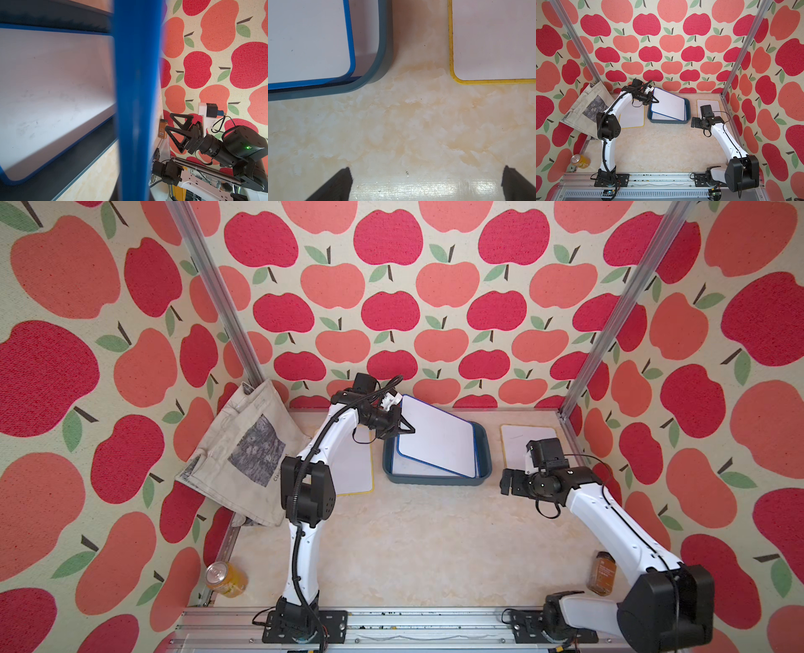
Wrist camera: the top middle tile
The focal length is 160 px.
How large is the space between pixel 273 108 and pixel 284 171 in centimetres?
9.6

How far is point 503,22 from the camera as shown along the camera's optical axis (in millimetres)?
197

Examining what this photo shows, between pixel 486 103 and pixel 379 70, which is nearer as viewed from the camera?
pixel 379 70

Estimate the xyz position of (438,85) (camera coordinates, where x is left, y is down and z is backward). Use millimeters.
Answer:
(-54, -21, -224)

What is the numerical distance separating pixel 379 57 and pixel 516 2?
19.9 centimetres

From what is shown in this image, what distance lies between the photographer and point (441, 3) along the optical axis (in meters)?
0.22

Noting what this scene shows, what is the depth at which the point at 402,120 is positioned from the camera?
0.781ft

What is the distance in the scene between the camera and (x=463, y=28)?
0.21m

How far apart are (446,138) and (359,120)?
132mm

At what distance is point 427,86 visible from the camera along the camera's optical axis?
22.8cm

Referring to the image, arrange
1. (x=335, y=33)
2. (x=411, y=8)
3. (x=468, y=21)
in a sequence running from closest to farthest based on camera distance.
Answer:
(x=335, y=33) < (x=468, y=21) < (x=411, y=8)

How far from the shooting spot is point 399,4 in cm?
23.5

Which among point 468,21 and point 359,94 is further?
point 359,94

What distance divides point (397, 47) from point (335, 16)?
0.300 ft

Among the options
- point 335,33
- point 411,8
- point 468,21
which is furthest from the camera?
point 411,8

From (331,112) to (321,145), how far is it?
5.0 centimetres

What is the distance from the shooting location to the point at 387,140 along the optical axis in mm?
244

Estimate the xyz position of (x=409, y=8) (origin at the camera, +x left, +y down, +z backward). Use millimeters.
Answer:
(-13, -129, -231)

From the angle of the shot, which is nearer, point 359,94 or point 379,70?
point 379,70

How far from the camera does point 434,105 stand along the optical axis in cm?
22.6

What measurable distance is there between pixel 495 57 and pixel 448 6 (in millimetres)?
96

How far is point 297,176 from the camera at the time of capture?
0.929 feet

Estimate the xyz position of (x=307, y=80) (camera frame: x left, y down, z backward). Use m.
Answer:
(0.097, -0.020, -0.182)
